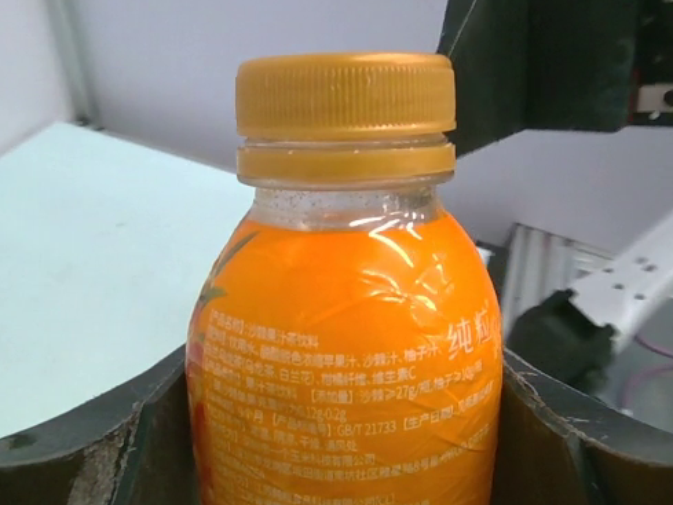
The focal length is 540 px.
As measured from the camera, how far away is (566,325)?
0.453 meters

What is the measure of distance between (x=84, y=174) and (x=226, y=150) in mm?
217

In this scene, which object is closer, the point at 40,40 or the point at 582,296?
the point at 582,296

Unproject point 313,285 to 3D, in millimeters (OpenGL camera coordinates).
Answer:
(-4, -5, -85)

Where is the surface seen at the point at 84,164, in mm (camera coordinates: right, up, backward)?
(-368, 128, -801)

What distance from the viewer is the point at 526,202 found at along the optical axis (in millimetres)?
761

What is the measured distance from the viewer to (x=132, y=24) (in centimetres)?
80.9

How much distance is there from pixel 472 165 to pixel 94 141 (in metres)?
0.575

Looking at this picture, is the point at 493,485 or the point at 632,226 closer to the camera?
the point at 493,485

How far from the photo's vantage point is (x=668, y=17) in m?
0.180

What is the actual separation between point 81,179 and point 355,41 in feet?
1.395

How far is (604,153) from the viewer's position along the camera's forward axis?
0.681 meters

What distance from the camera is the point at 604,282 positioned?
45.5cm

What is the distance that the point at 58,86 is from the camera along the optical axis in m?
0.880

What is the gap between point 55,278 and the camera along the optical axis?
2.062 ft

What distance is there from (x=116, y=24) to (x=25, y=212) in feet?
1.038

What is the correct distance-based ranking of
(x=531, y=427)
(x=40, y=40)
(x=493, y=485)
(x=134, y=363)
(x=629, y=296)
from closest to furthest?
(x=493, y=485), (x=531, y=427), (x=629, y=296), (x=134, y=363), (x=40, y=40)

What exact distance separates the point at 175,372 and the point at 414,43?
2.151 feet

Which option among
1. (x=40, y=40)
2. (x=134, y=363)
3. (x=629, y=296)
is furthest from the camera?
(x=40, y=40)

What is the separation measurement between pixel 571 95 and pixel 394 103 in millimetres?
141

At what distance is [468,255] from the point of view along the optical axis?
0.332 feet

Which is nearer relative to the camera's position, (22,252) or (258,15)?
(22,252)

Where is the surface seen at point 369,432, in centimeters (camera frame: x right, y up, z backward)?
(0.5, -2.8, -8.0)
